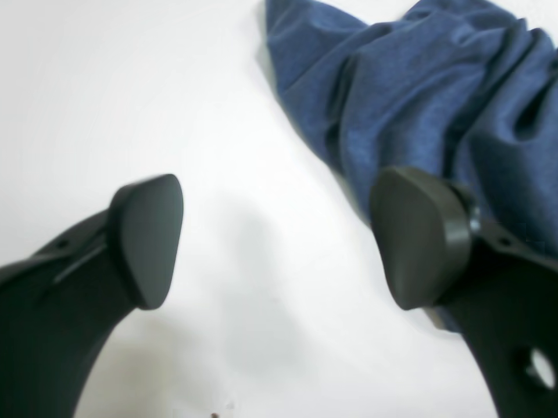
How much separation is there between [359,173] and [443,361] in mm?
130

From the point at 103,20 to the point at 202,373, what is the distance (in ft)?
1.338

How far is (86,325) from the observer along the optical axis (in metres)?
0.072

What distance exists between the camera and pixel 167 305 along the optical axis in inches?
8.56

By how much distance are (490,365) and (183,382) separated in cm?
17.9

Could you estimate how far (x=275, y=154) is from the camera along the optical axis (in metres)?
0.264

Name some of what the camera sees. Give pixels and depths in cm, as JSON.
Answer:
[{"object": "T-shirt", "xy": [465, 105], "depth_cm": 21.1}]

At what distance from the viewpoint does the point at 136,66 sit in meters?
0.335

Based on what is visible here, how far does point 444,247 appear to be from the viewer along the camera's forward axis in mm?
68

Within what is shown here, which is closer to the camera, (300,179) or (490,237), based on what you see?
(490,237)

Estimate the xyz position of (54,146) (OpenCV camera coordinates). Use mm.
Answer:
(-206, -58, 296)

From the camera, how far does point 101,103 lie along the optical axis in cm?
31.6

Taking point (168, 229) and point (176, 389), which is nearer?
point (168, 229)

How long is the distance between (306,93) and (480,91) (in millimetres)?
126

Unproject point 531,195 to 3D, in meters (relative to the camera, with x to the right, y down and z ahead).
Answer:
(0.142, -0.007, 0.172)

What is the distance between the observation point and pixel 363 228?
8.89 inches

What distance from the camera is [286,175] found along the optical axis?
0.831 feet

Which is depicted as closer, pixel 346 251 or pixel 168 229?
pixel 168 229
